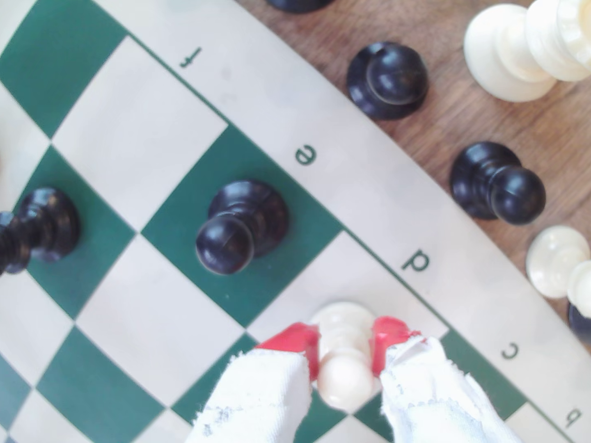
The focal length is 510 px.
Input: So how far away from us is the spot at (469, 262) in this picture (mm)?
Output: 118 mm
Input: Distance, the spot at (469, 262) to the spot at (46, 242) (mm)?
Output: 107 mm
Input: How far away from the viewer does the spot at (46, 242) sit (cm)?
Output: 11.6 cm
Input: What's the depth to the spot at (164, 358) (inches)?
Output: 5.2 in
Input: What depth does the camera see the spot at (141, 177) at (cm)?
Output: 12.1 cm
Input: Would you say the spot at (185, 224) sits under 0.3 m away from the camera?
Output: yes
